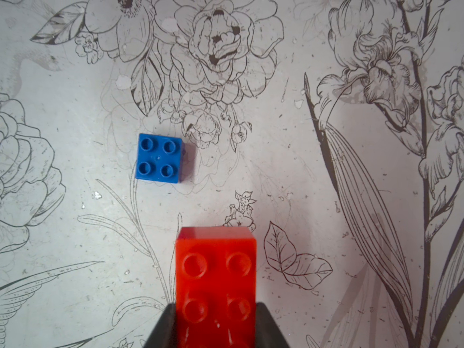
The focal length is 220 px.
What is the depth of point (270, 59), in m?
0.180
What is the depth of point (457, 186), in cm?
18.8
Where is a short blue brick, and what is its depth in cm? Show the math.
Location: (158, 163)
Edge pixels: (137, 156), (180, 160)
Span in pixels = √((180 - 137)² + (160 - 156)²) = 43 px
Physical span ≈ 3.2 cm
Depth = focal length × physical span / span in pixels = 220 × 3.2 / 43 = 16.4 cm
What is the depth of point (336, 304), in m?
0.188
